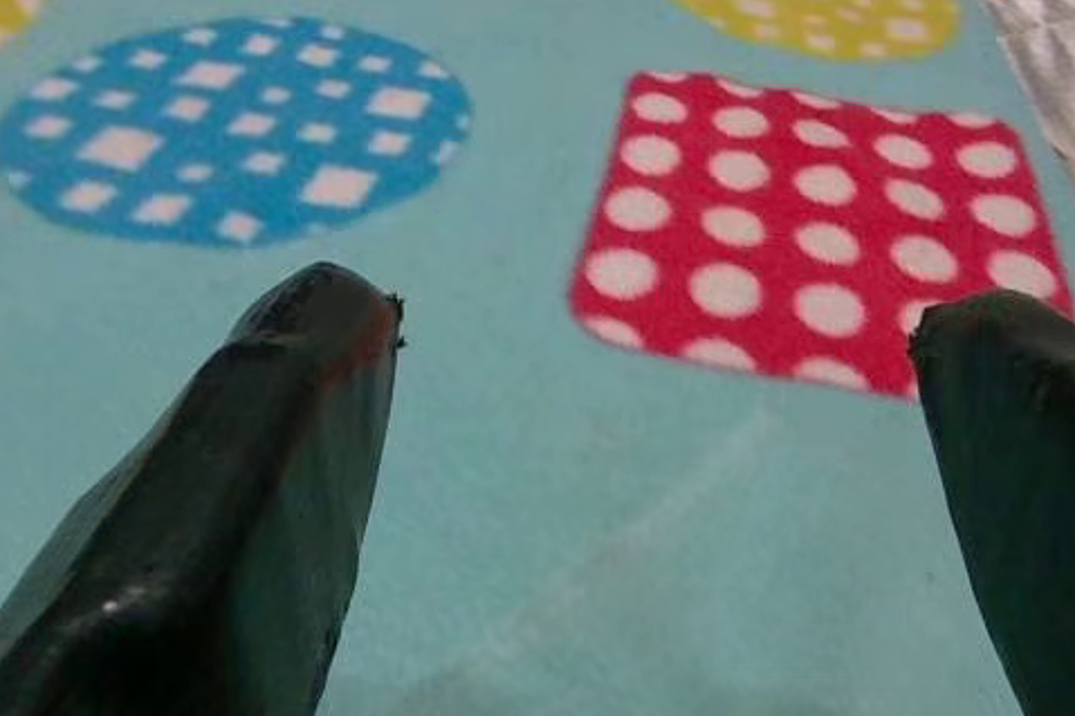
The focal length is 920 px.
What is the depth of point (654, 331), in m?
0.23
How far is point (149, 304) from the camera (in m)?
0.22
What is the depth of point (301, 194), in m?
0.26
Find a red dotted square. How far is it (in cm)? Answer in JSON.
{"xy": [779, 230], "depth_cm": 26.9}
